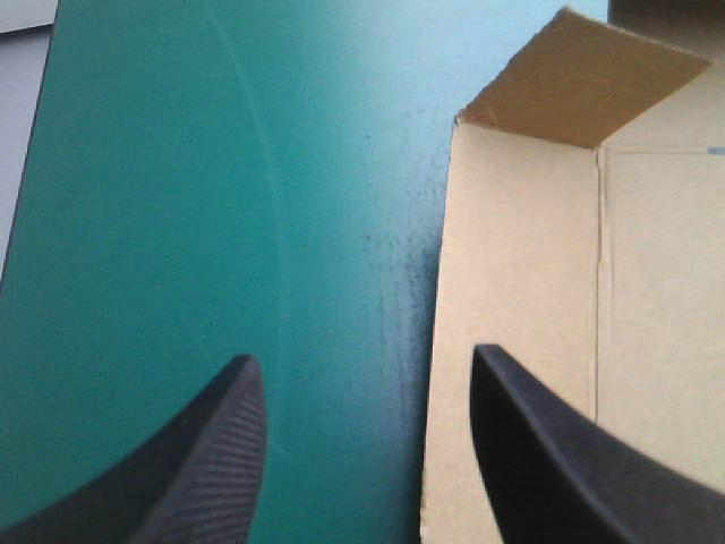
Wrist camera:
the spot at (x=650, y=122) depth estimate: 15.6 in
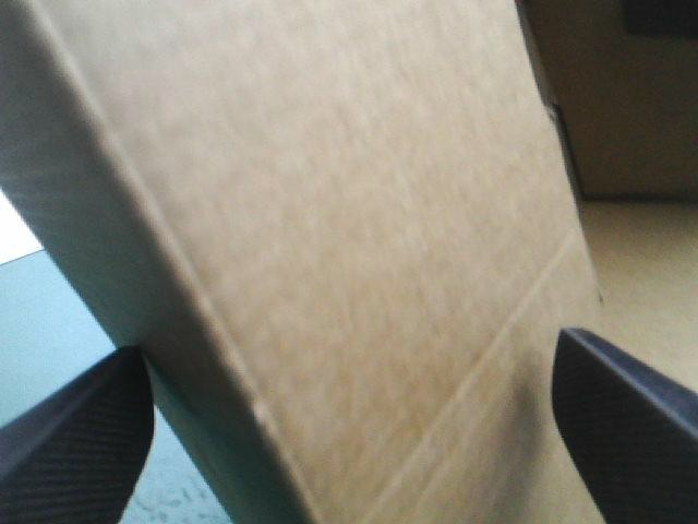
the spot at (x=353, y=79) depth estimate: 4.2 in
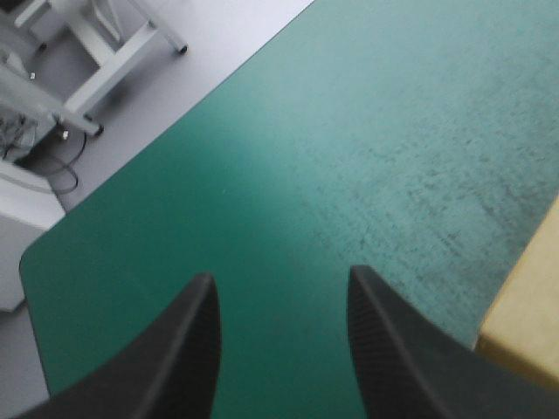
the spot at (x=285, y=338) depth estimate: 17.6 in
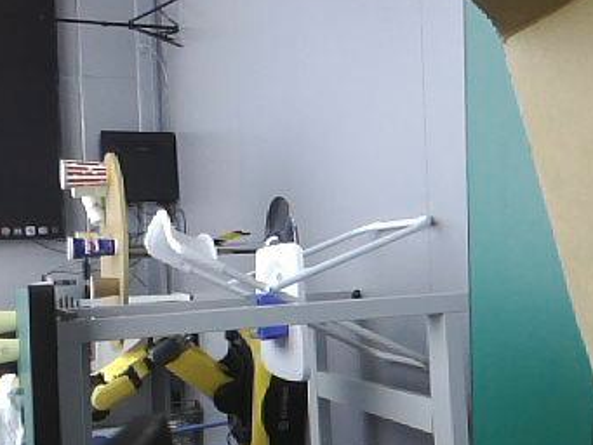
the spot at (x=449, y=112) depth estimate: 101.3 in
